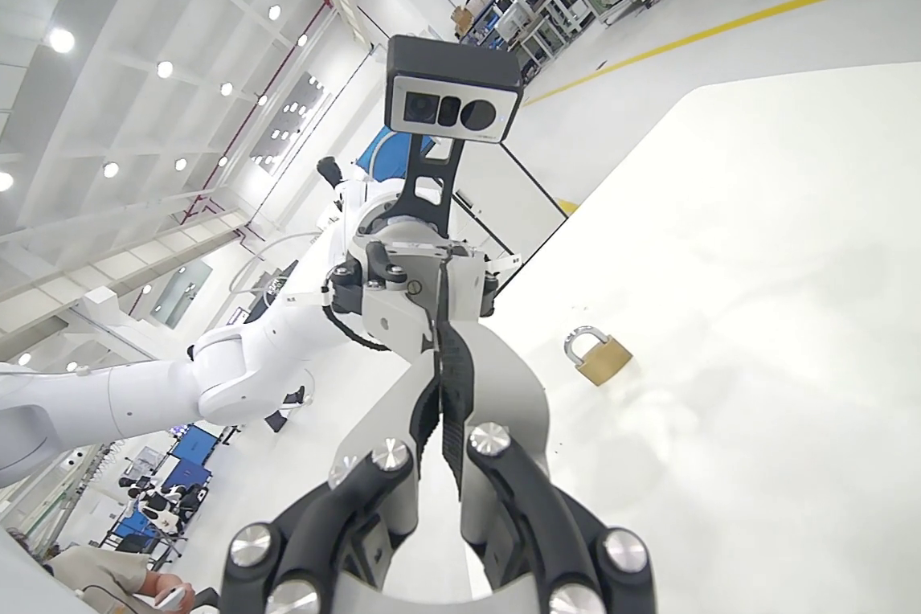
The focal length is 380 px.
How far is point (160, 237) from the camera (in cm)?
545.5
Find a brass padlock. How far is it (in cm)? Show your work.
Pixel: (598, 354)
Edges: (577, 369), (610, 336)
Span in pixels = √((610 - 577)² + (369 - 336)²) = 47 px
True span ≈ 4.3 cm
Depth = focal length × true span / span in pixels = 380 × 4.3 / 47 = 34.8 cm
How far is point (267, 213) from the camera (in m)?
5.93
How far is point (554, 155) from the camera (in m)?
3.27
